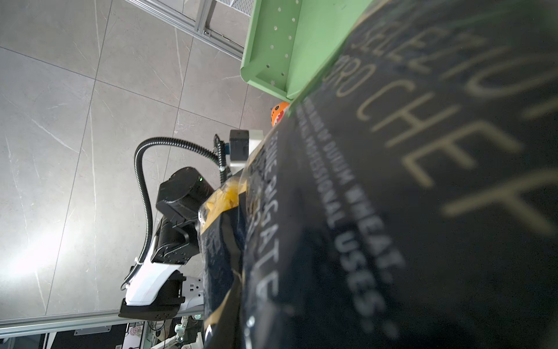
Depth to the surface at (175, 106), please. Looks like 0.739 meters.
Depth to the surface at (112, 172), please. Looks like 0.665 meters.
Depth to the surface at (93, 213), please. Looks like 0.649 meters.
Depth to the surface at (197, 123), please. Looks like 0.779 meters.
